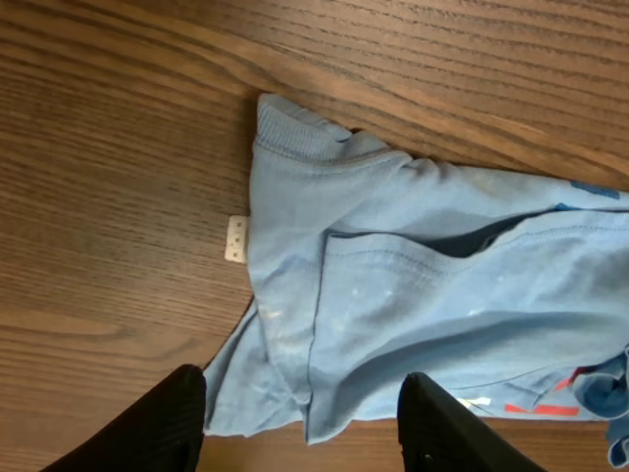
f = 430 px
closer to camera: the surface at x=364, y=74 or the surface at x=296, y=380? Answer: the surface at x=364, y=74
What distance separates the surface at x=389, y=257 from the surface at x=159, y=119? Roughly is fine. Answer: ~0.13 m
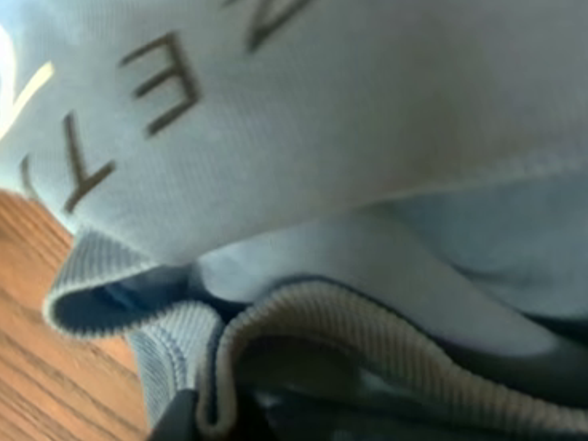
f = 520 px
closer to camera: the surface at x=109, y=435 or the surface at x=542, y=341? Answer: the surface at x=542, y=341
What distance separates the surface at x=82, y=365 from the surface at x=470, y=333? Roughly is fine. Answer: ~0.12 m
